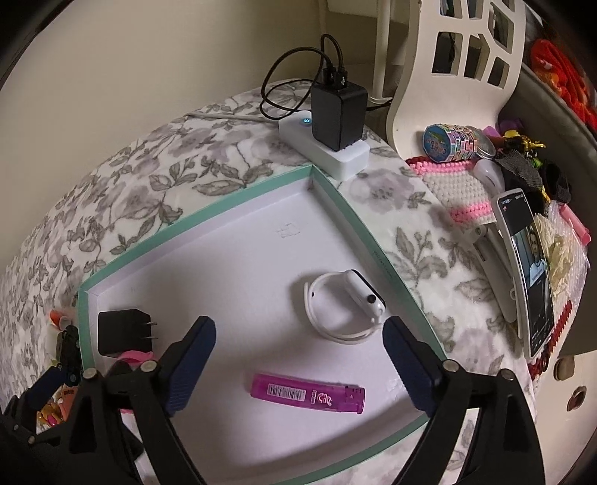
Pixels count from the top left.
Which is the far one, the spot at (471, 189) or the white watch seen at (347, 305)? the spot at (471, 189)
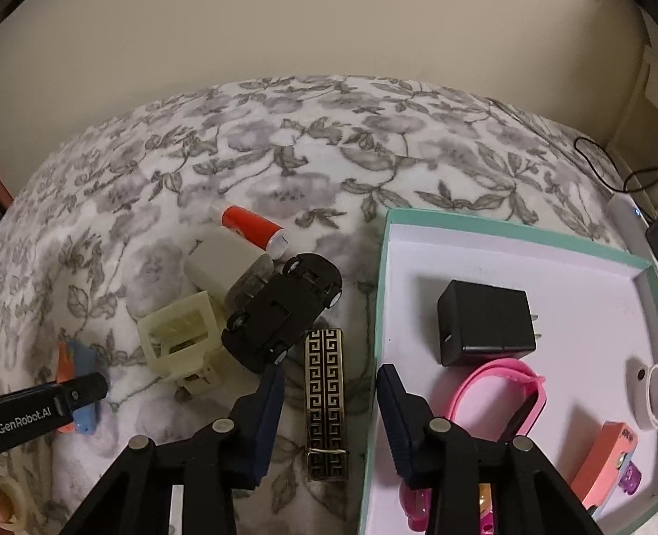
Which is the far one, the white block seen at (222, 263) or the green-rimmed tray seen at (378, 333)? the white block
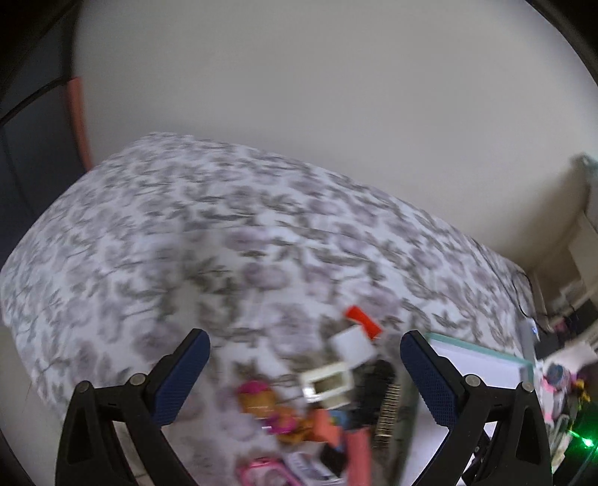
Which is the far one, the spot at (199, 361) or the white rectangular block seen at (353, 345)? the white rectangular block seen at (353, 345)
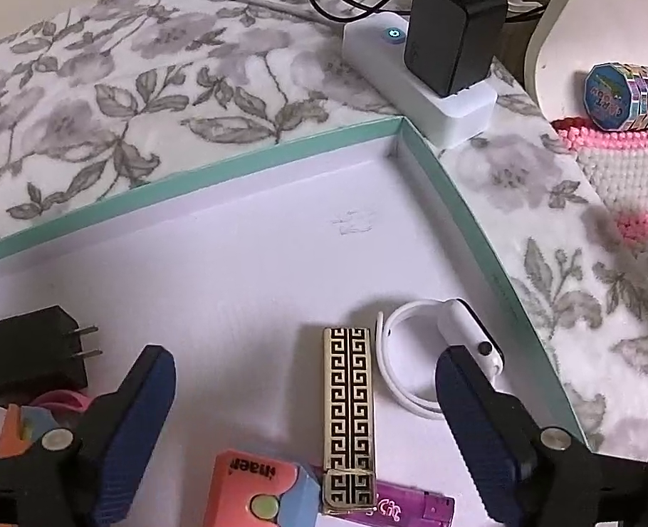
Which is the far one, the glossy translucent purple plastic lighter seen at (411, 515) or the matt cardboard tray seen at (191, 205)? the matt cardboard tray
